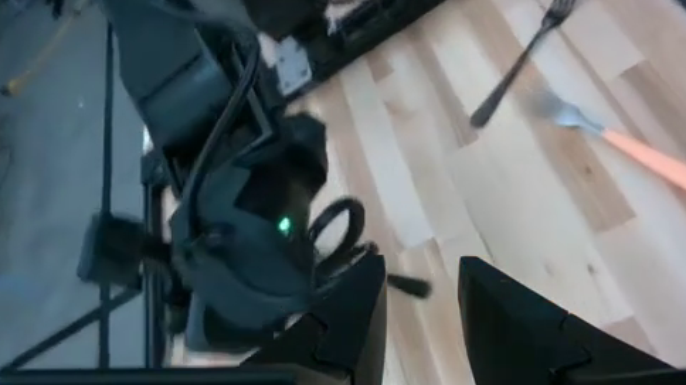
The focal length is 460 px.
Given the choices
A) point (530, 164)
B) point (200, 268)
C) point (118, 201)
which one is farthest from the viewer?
point (118, 201)

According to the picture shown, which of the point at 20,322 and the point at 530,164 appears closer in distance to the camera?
the point at 530,164

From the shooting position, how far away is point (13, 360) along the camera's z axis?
238.6 centimetres

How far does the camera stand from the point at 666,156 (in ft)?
1.217

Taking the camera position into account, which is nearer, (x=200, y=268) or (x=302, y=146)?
(x=200, y=268)

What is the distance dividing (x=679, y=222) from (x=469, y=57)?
0.289 m

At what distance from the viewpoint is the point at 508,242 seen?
43.1 cm

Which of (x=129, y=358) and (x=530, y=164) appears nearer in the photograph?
(x=530, y=164)

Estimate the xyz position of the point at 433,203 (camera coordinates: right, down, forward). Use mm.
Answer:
(98, 12, 493)

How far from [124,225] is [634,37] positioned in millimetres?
488

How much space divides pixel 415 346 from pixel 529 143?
23.4 cm

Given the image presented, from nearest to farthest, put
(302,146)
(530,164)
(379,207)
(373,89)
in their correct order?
(302,146), (530,164), (379,207), (373,89)

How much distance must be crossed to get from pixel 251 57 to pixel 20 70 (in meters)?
4.485

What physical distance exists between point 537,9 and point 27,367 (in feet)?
8.858

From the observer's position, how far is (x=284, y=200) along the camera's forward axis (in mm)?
254

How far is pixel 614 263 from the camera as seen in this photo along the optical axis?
37.3cm

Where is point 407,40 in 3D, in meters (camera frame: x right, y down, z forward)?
(0.086, -0.202, 0.604)

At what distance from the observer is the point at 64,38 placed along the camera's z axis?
3.651 m

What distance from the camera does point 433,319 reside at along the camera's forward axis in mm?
444

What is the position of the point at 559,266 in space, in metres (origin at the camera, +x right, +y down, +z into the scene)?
(0.195, 0.067, 0.397)

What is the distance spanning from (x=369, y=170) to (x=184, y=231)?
1.114 feet

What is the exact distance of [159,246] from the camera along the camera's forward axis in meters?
0.335

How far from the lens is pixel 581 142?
1.401 feet
